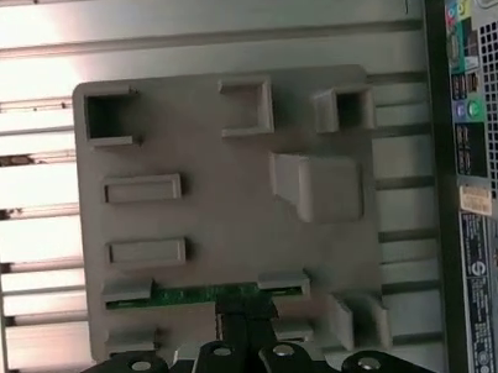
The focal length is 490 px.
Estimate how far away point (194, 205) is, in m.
0.357
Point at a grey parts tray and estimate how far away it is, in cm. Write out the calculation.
Pixel: (224, 184)
Opposite edges: (83, 223), (374, 205)
Apparent size = sqrt((374 - 83)^2 + (223 - 205)^2) = 292 px
Actual size ≈ 21.4 cm
Depth = focal length * actual size / apparent size = 490 * 21.4 / 292 = 35.9 cm
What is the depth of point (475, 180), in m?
0.328
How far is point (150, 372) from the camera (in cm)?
10.7
